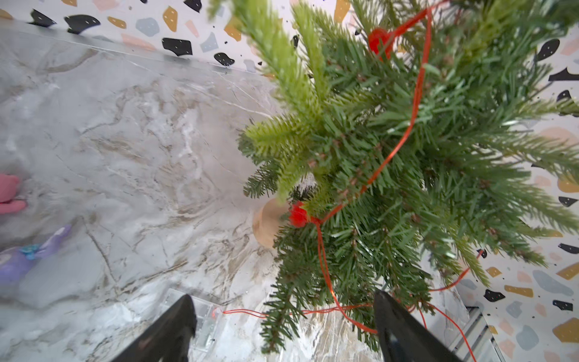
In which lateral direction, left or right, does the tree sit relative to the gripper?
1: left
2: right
2
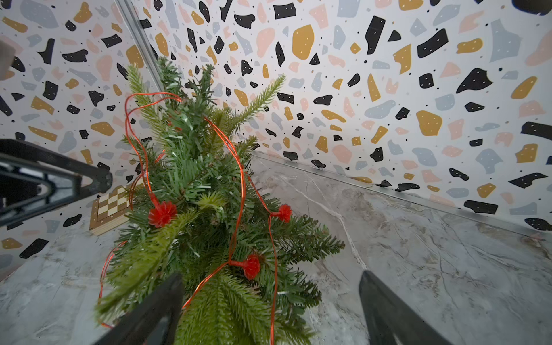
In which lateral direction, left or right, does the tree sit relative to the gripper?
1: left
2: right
1
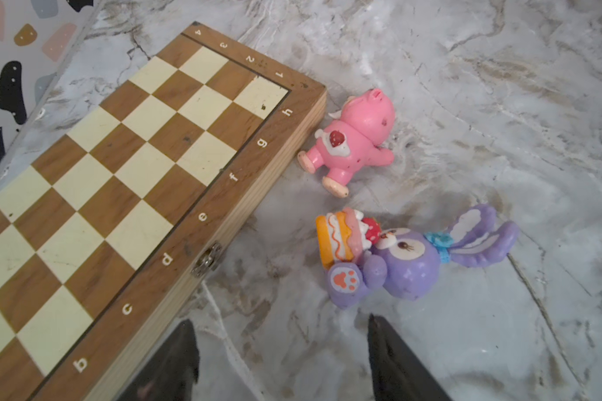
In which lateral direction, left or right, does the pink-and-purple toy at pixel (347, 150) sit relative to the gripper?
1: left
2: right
2
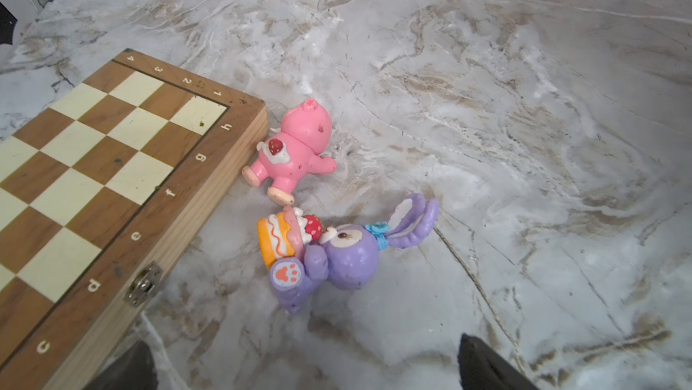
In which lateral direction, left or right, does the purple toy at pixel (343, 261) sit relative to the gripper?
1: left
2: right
2
